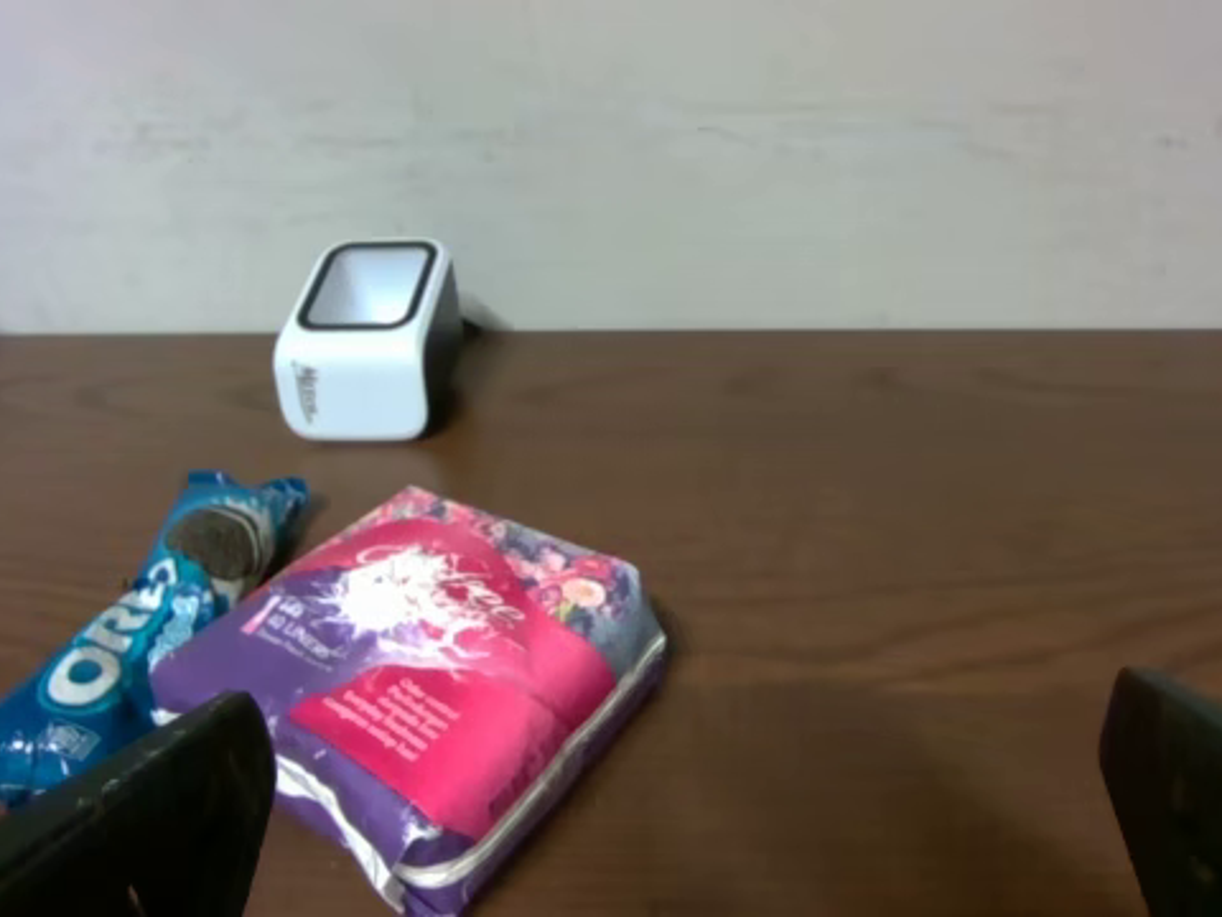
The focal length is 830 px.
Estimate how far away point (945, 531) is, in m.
0.394
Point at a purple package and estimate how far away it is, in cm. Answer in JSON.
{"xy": [441, 653], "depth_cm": 25.5}
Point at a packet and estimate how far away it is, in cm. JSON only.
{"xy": [75, 714], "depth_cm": 27.6}
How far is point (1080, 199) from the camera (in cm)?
54.5
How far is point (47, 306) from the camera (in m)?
0.634
